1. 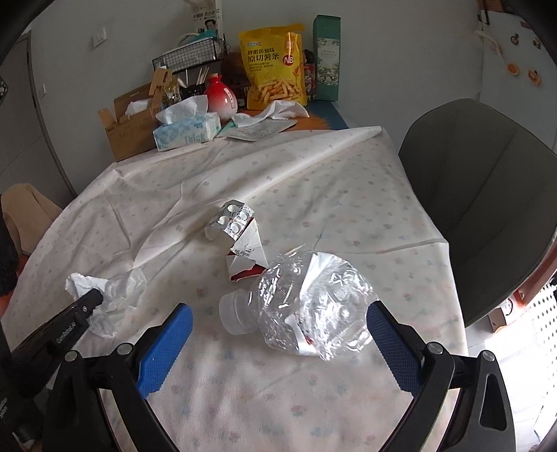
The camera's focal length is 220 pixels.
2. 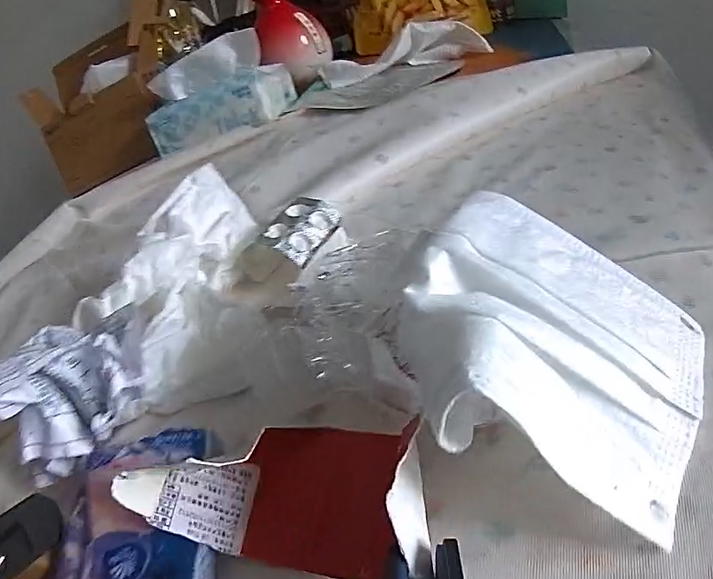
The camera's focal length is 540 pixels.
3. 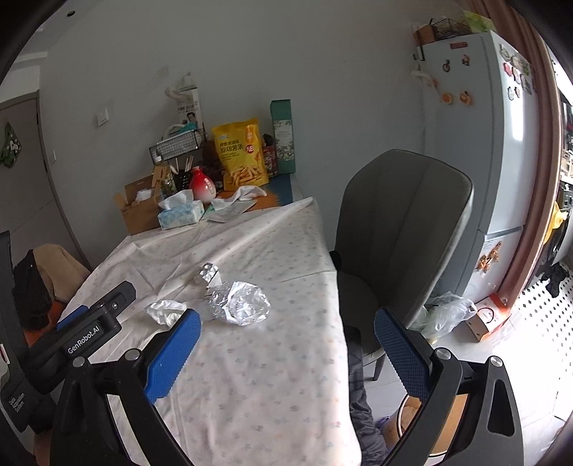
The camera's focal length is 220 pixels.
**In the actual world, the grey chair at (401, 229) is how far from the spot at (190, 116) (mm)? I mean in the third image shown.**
My estimate is 990 mm.

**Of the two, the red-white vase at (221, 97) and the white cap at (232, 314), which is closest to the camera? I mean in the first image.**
Should be the white cap.

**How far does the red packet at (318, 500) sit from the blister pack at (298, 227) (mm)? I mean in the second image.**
Roughly 151 mm.

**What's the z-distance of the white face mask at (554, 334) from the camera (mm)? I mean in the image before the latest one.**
The camera is 135 mm from the white face mask at (554, 334).

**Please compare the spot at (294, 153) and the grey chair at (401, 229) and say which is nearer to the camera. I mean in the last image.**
The grey chair at (401, 229) sits closer.

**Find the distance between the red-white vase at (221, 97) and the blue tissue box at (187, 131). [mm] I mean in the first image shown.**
I get 168 mm.

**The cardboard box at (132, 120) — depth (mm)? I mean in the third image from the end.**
Somewhere near 418 mm.

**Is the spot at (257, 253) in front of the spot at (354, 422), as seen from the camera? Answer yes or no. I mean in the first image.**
No

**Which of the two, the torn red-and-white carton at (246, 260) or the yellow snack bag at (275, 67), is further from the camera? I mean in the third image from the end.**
That's the yellow snack bag.

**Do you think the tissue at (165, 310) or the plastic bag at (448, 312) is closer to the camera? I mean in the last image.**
I'd say the tissue.

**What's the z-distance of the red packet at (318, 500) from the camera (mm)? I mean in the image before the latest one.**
135 mm.

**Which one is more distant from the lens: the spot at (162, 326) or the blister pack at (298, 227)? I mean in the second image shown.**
The blister pack at (298, 227) lies farther out.

